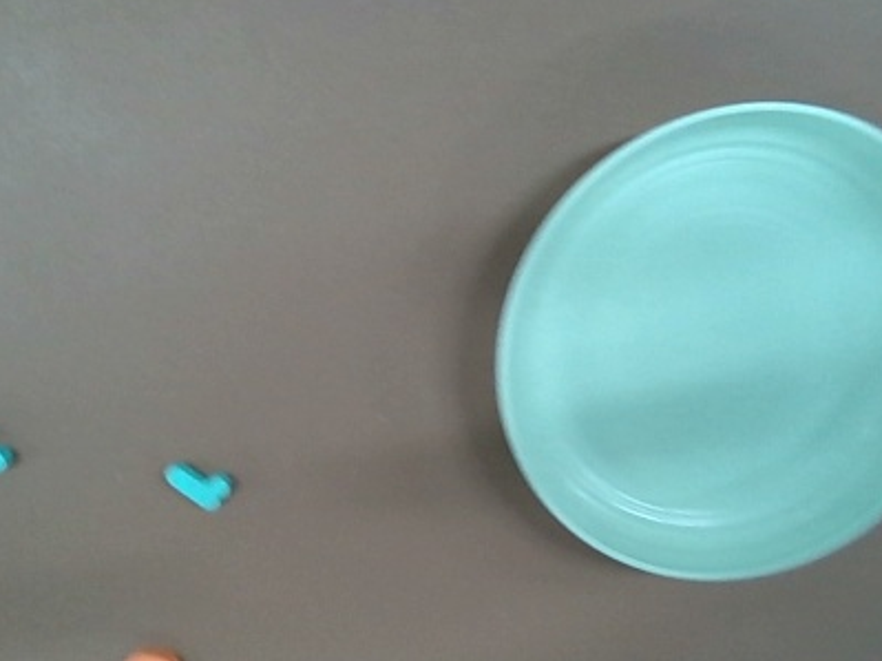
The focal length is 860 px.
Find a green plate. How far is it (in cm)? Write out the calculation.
Pixel: (739, 350)
Edges: (740, 105), (740, 578)
Span in pixels = 578 - 105 = 473 px
True span ≈ 19.7 cm
Depth = focal length × true span / span in pixels = 860 × 19.7 / 473 = 35.8 cm
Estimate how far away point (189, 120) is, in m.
0.336
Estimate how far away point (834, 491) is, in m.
0.376
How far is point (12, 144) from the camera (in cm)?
33.7
